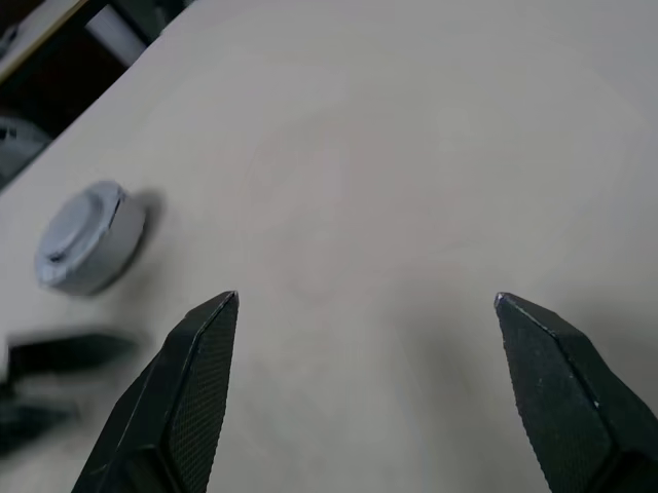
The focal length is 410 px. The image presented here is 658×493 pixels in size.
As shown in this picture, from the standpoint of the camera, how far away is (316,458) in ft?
0.473

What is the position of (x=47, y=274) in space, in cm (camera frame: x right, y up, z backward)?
(-18.7, -2.0, -27.3)

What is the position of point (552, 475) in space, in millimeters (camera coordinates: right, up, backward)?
(41, -41, -72)

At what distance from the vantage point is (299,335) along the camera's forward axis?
17.5cm

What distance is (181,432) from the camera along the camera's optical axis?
0.065 meters

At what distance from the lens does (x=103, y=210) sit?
0.287 metres

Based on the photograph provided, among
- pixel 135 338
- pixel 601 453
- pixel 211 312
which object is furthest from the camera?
pixel 135 338

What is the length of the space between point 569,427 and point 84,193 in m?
0.328

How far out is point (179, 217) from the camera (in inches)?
11.59

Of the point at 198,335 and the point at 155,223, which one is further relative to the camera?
the point at 155,223

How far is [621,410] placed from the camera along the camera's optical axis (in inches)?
2.50

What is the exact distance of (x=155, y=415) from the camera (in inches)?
2.48

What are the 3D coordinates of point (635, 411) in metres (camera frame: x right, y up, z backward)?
(0.049, -0.026, -0.063)

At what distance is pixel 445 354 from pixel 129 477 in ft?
0.332

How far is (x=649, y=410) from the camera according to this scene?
0.207 feet

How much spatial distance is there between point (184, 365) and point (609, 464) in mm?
70

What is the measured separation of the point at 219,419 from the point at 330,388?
78mm

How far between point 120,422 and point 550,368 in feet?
0.250

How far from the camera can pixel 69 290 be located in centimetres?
27.9

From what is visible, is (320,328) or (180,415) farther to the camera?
(320,328)

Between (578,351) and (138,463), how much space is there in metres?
0.076

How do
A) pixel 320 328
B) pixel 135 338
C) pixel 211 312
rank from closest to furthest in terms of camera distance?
pixel 211 312
pixel 320 328
pixel 135 338

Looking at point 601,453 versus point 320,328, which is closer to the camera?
point 601,453
